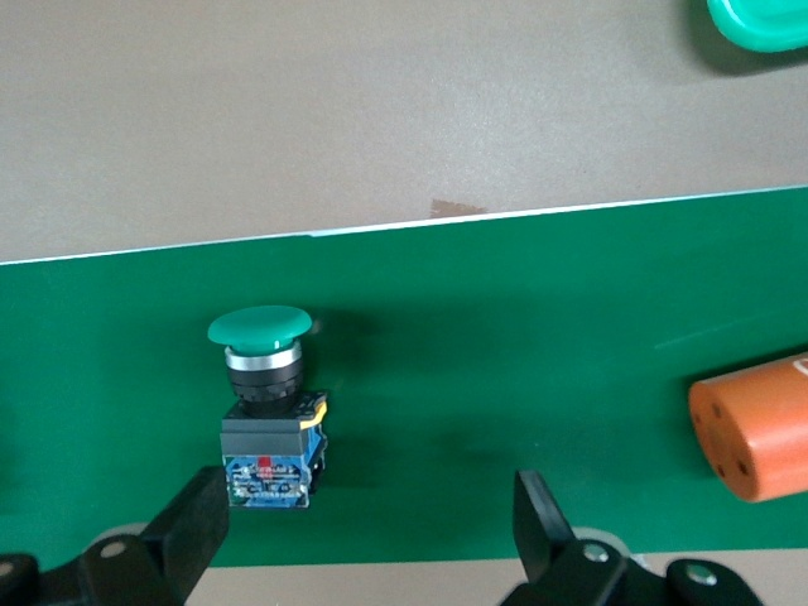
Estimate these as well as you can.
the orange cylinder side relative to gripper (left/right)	right
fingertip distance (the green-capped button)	2.6 in
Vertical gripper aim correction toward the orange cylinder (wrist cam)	up
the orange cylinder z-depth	6.4 in
